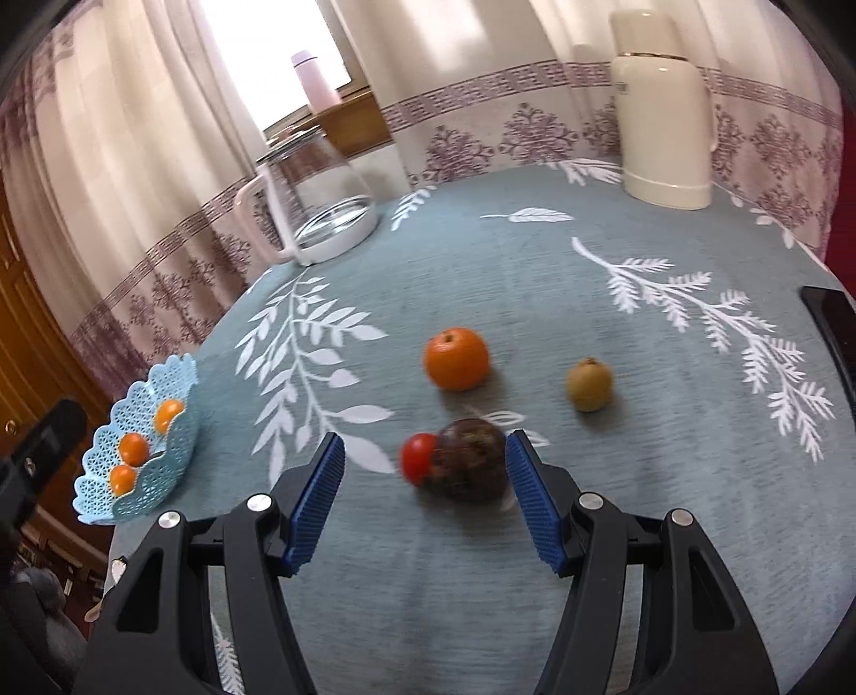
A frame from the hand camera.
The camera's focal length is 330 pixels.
1. With image x growing to the right, if the target is the small yellow-green fruit near [590, 384] and the gripper is at the small red tomato near [419, 455], is the error (target x minus gripper x) negative or positive?
positive
2. Excluding the object nearer the left edge of the view, which one remains, the small yellow-green fruit near [590, 384] or the small red tomato near [419, 455]?
the small yellow-green fruit
